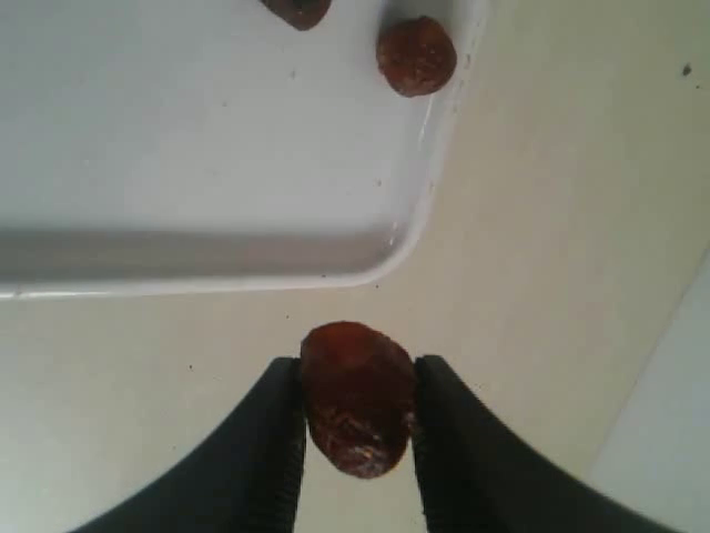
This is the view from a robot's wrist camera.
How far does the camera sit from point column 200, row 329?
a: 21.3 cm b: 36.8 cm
a
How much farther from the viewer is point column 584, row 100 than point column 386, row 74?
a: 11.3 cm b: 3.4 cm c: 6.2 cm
c
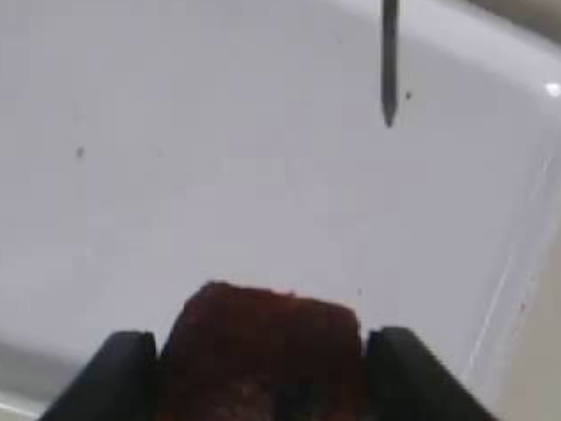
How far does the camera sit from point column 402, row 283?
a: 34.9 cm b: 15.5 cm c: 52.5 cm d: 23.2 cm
a
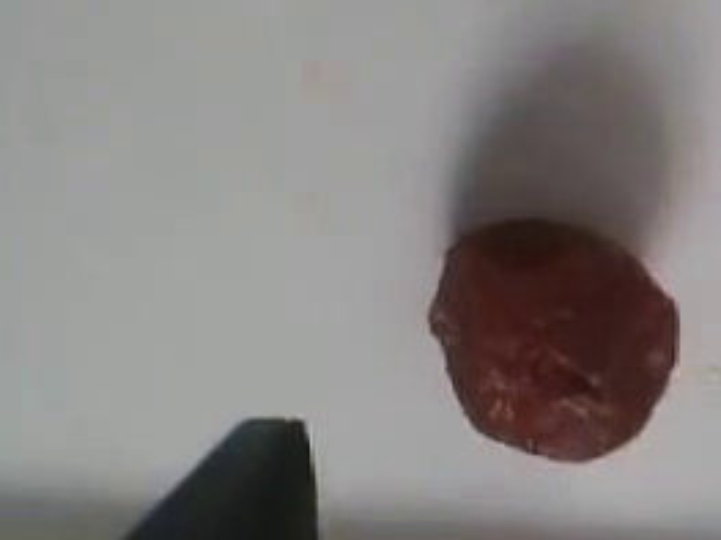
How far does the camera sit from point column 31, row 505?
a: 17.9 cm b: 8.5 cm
a
